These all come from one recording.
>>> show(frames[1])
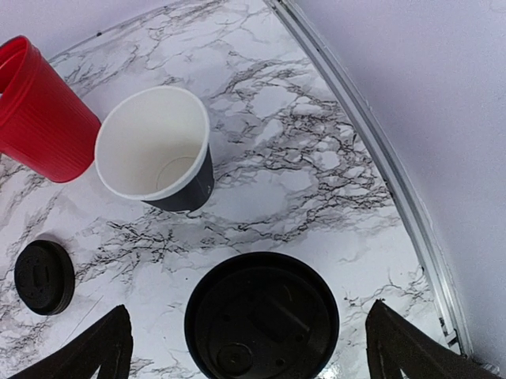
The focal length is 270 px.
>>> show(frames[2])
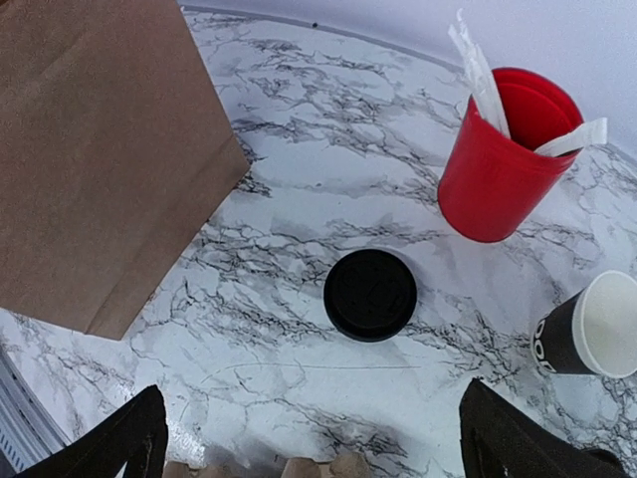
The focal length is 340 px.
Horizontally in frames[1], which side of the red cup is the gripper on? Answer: right
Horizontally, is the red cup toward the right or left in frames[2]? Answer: right
